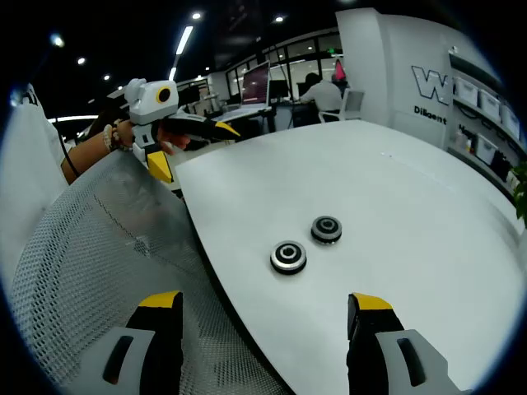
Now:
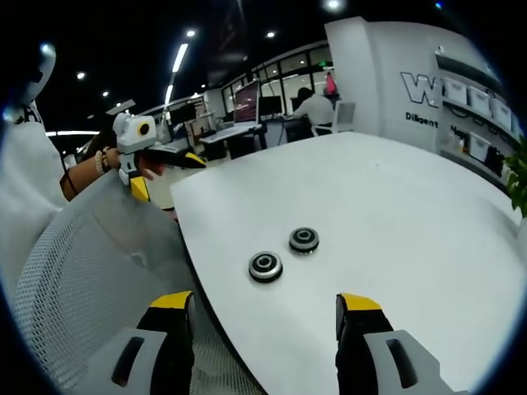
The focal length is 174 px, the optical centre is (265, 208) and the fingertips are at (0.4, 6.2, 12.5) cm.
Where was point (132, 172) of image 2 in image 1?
[149, 146]
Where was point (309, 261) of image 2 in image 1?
[332, 252]
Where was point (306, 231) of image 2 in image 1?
[330, 220]
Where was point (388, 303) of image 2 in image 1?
[401, 300]
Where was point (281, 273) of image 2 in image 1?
[305, 265]
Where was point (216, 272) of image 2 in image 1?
[234, 262]
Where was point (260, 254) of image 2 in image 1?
[283, 244]
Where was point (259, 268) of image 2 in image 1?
[283, 259]
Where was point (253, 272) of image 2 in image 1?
[275, 263]
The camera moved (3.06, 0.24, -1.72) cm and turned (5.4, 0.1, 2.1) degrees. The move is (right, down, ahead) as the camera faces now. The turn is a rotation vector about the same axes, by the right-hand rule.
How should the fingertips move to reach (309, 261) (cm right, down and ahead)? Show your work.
In image 1: (332, 252)
Lens distortion: too large to triangulate
Depth by eye ≈ 22.7 cm
Right of the camera ≈ 6.0 cm
Down from the camera ≈ 7.3 cm
Offset = (right, down, depth) - fingertips = (6.0, 7.3, 22.7) - (0.4, 6.2, 12.5) = (5.6, 1.1, 10.2) cm
Would the fingertips close on that exact spot? no
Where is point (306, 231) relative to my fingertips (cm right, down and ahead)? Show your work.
In image 1: (330, 220)
Lens distortion: too large to triangulate
Depth by eye ≈ 24.8 cm
Right of the camera ≈ 6.0 cm
Down from the camera ≈ 3.4 cm
Offset = (right, down, depth) - fingertips = (6.0, 3.4, 24.8) - (0.4, 6.2, 12.5) = (5.6, -2.8, 12.3) cm
Would the fingertips close on that exact spot? no
